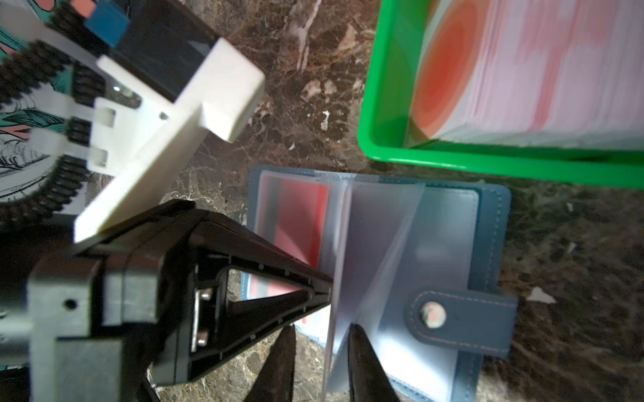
The in-plane displacement between the gripper axis and the green tray at (x=383, y=150) amounts to 0.03 m right and 0.07 m up.
The lateral correction needed for the red card at (x=300, y=222) is to the left.
The arm's lateral step to align the jaws with the slate-blue card holder at (x=488, y=215) is 0.07 m right.
To bring the jaws onto the slate-blue card holder at (x=488, y=215) vertically in the wrist view, the gripper should travel 0.04 m up.
